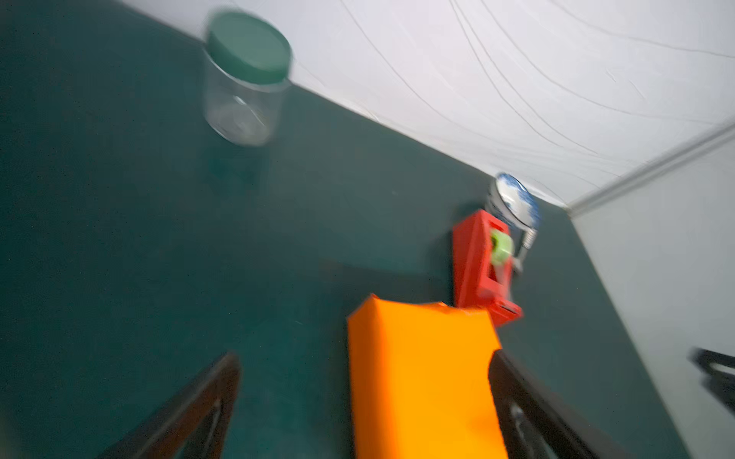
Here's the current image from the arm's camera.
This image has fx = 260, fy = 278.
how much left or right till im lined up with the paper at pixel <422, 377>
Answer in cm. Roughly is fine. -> Best guess: 5 centimeters right.
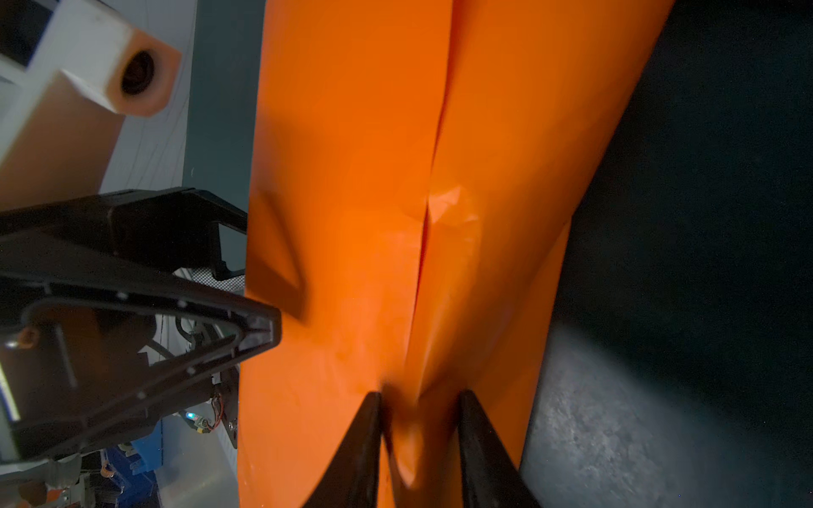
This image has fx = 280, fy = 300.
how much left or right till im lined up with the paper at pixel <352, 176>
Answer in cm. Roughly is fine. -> Best guess: 2 centimeters left.
